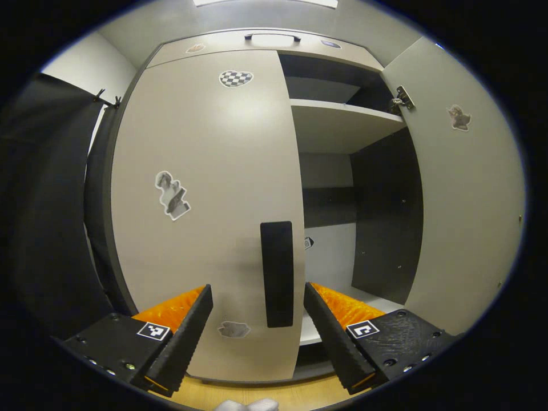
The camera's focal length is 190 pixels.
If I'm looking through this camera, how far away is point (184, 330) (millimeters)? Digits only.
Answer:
69
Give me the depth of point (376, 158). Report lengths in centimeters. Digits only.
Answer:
38
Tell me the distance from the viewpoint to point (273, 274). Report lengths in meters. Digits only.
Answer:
0.17
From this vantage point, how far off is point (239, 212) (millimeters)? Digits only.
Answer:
195
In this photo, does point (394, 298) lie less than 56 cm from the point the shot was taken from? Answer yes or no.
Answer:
yes
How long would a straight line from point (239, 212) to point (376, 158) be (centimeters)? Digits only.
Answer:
37
